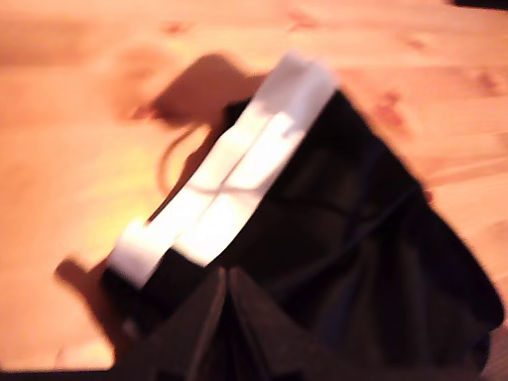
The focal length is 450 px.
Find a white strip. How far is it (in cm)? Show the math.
Pixel: (281, 98)
Opposite edges: (206, 158), (257, 205)
Span in pixels = sqrt((257 - 206)**2 + (205 - 158)**2) = 69 px
Physical span ~ 5.1 cm
Depth = focal length * physical span / span in pixels = 450 * 5.1 / 69 = 33.3 cm
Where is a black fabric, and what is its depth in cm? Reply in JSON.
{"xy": [345, 242], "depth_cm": 30.8}
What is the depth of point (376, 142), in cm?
33.6
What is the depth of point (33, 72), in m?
0.32
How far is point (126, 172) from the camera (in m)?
0.32
